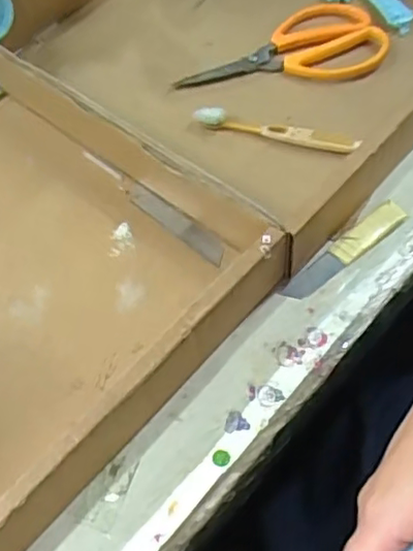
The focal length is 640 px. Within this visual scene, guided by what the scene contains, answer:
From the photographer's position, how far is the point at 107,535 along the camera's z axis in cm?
37.8

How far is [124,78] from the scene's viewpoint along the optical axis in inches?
22.40

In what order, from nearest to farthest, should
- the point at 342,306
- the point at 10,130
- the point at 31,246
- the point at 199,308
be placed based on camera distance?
1. the point at 199,308
2. the point at 342,306
3. the point at 31,246
4. the point at 10,130

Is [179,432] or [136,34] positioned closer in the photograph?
[179,432]

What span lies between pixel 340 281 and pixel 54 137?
268mm

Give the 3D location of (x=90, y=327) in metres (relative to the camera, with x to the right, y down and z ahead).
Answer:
(-0.080, 0.036, 0.444)

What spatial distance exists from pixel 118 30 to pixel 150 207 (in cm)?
18.8

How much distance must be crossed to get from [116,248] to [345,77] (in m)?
0.25

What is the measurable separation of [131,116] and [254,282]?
0.23 m

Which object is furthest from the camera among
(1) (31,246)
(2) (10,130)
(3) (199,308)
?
(2) (10,130)

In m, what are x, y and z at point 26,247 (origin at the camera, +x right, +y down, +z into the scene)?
(-0.137, -0.022, 0.492)

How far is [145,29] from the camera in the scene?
589 millimetres

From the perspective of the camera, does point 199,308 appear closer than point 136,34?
Yes

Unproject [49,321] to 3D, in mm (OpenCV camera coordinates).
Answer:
(-109, 32, 449)

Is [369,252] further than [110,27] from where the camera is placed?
No

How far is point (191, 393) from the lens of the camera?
42.5 cm

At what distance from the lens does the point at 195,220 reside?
1.571 feet

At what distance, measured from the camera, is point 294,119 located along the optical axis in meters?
0.53

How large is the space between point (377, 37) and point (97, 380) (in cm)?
39.1

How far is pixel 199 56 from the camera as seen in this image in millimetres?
576

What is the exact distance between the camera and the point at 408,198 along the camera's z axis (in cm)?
49.0

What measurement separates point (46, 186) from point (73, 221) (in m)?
0.05

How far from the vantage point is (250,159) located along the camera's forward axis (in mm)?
516
